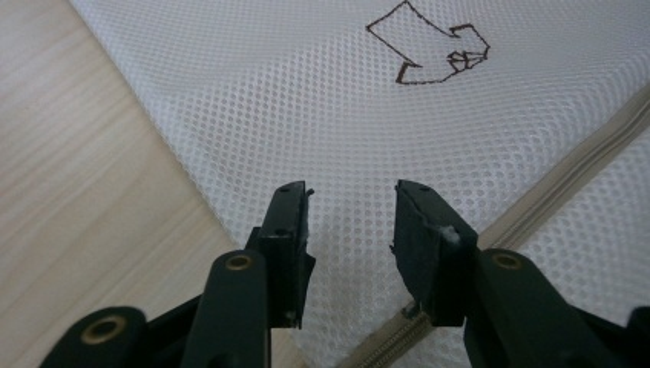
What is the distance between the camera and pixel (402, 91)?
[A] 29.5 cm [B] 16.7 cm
B

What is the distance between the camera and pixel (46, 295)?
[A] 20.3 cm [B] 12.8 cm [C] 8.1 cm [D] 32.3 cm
B

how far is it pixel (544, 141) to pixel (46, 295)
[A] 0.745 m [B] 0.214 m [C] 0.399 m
B

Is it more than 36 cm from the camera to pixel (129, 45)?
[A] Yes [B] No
B

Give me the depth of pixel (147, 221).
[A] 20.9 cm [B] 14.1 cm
B

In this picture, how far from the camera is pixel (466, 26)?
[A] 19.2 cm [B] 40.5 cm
A

